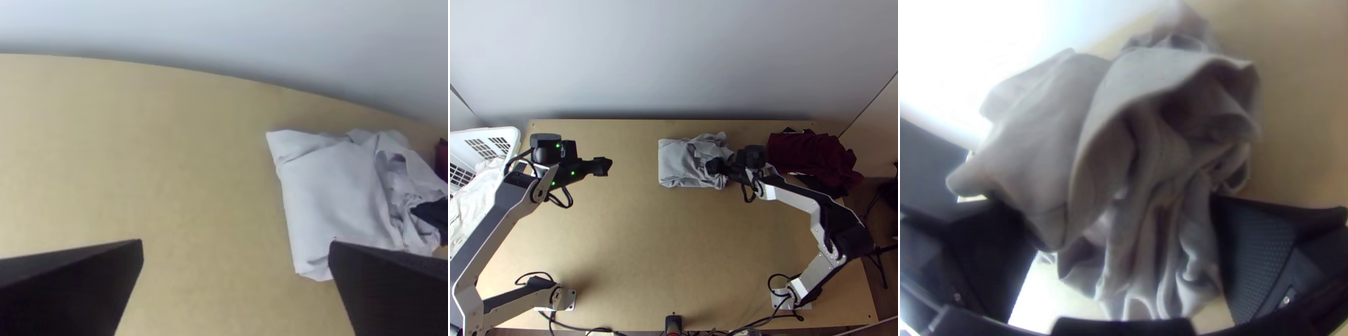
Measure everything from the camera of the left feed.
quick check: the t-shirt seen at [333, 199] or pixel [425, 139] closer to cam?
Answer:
t-shirt seen at [333, 199]
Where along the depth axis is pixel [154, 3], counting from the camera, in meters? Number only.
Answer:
0.444
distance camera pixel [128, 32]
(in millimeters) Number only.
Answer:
480
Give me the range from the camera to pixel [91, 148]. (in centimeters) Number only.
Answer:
33.8
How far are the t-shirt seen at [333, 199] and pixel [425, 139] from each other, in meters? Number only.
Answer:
0.452
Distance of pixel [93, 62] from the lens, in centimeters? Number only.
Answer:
40.8
